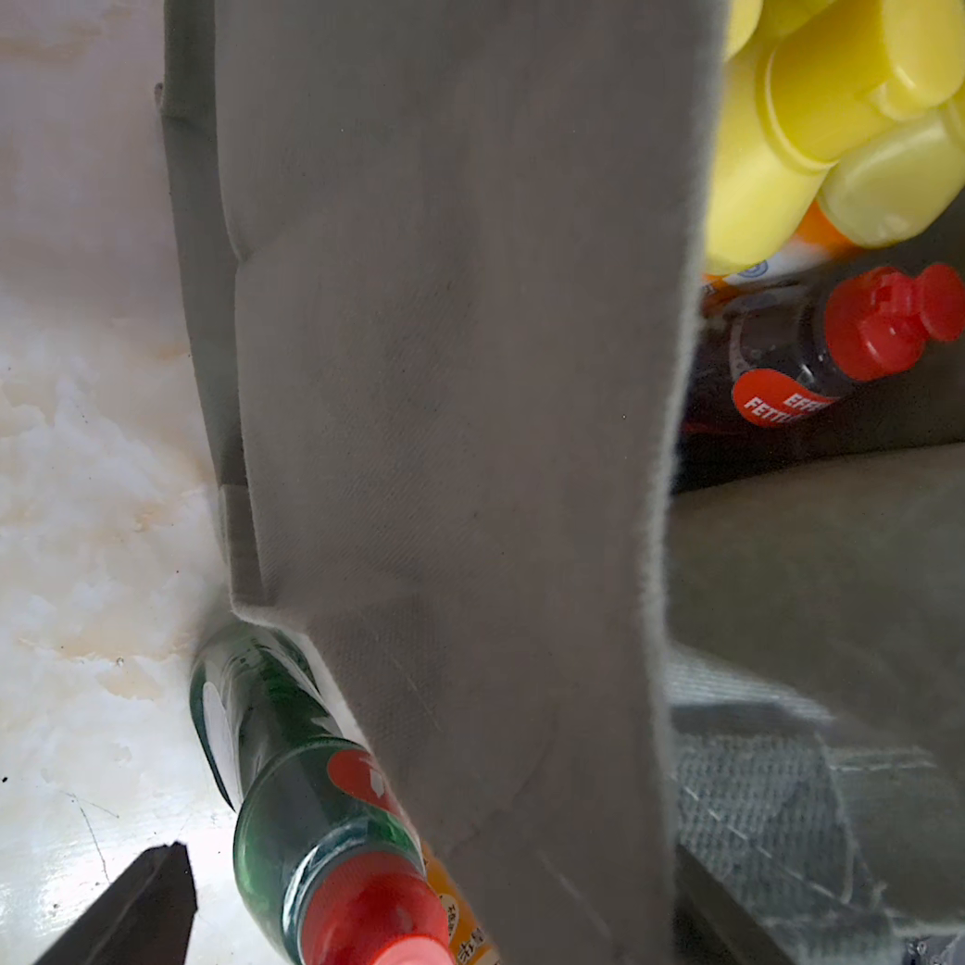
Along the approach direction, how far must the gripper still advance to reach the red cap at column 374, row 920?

1.5 centimetres.

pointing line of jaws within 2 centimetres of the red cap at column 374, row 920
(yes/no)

No.

